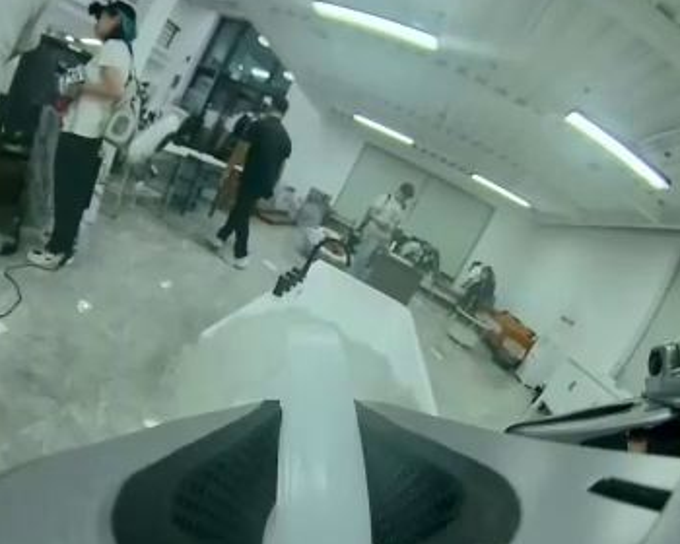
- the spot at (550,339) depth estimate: 3.91 m.
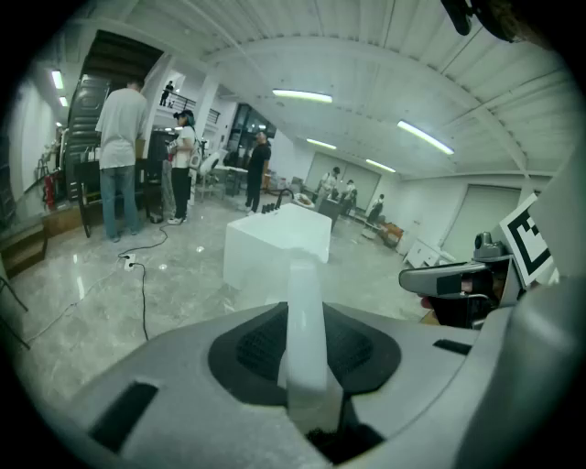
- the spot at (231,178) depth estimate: 3.55 m.
